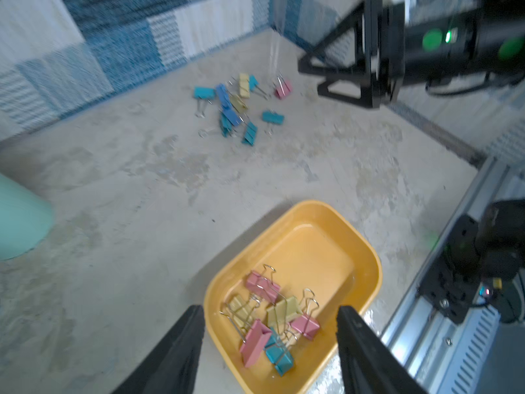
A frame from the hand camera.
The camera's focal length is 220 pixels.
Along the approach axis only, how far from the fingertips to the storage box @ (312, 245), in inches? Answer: Close to 9.4 in.
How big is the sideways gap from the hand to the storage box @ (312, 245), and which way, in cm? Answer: Probably 6.9 cm right.
